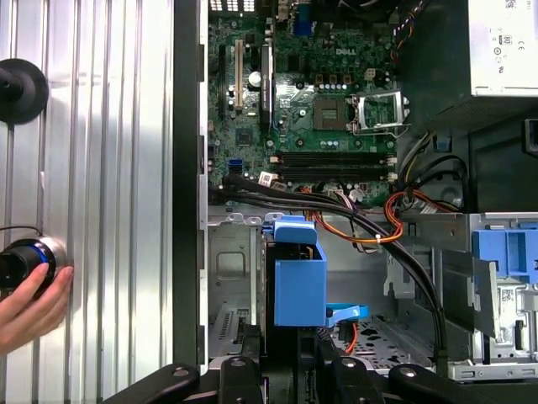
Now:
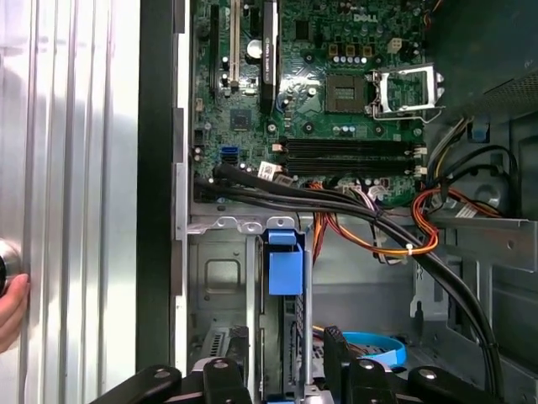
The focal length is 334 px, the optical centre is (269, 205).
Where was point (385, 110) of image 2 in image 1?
[363, 127]
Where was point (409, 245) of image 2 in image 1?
[378, 235]
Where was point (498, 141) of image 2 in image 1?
[458, 151]
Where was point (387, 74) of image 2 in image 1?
[363, 98]
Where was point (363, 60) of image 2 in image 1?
[344, 86]
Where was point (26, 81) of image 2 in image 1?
[69, 108]
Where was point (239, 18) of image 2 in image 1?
[242, 54]
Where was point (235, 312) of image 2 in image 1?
[242, 296]
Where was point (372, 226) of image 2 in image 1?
[351, 222]
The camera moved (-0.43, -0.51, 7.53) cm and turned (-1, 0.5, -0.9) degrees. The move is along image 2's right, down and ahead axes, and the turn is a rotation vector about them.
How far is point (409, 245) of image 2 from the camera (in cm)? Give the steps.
Match in image 1: (378, 235)
Lens distortion: small
Corrected for the turn = (378, 235) rotated by (1, -0.5, 0.9) degrees = (374, 231)
Disparity in x = 374 - 409 = -35 px
Pixels from centre = 374 - 269 = 105 px
Depth = (focal length * move right - pixels from centre * move ahead) / disparity = (334 * (-0.43) - 105 * 7.53) / (-35) = (-143.62 - 790.65) / (-35) = -934.27 / (-35) = 26.7 cm
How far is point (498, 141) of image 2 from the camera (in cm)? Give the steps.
Match in image 1: (458, 151)
Lens distortion: small
Corrected for the turn = (458, 151) rotated by (1, -0.5, 0.9) degrees = (456, 148)
Disparity in x = 456 - 498 = -42 px
Pixels from centre = 456 - 269 = 187 px
Depth = (focal length * move right - pixels from centre * move ahead) / disparity = (334 * (-0.43) - 187 * 7.53) / (-42) = (-143.62 - 1408.11) / (-42) = -1551.73 / (-42) = 36.9 cm
